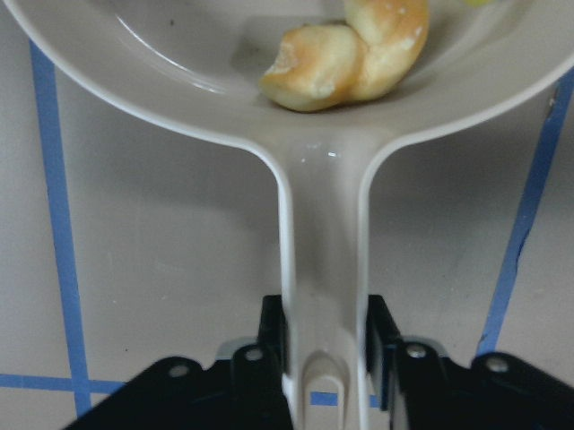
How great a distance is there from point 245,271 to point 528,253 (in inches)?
5.97

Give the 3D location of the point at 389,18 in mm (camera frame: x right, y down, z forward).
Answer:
(37, -75, 161)

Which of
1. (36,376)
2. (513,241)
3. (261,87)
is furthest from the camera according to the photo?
(36,376)

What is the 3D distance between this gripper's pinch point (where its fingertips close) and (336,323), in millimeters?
11

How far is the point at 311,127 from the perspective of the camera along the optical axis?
16.4 cm

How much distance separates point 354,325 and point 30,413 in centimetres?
22.3

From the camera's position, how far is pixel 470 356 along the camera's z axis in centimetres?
24.6

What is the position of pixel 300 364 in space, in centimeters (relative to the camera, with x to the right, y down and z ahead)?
(0.2, 5.7, 15.8)

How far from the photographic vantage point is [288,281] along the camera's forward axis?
15.0 cm

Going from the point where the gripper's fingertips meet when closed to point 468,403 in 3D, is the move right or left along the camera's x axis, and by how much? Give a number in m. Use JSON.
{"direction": "right", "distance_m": 0.026}

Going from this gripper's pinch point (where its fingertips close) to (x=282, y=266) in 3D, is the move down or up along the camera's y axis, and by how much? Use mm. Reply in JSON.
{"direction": "up", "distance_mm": 20}

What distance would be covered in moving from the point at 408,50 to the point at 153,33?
0.350 ft

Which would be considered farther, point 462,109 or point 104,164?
point 104,164

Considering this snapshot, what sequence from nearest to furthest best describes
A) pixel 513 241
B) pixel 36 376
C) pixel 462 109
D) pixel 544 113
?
pixel 462 109 < pixel 544 113 < pixel 513 241 < pixel 36 376

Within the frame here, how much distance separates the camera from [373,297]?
0.493 feet

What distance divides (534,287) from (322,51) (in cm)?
17.3

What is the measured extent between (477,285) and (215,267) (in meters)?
0.14

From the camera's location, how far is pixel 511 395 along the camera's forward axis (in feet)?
0.31

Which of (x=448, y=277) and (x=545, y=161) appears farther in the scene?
(x=448, y=277)

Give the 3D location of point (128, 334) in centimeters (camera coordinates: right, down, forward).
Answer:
(-9.4, 6.8, 23.7)

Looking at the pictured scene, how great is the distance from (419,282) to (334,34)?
136mm

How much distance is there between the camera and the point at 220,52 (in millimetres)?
182

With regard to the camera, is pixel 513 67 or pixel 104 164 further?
pixel 104 164

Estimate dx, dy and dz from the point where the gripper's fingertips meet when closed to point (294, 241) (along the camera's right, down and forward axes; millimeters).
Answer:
(-11, -28, -2)

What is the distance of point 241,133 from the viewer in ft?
0.49

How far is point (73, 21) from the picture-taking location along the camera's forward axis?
0.502ft

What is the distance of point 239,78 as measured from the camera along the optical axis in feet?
0.61
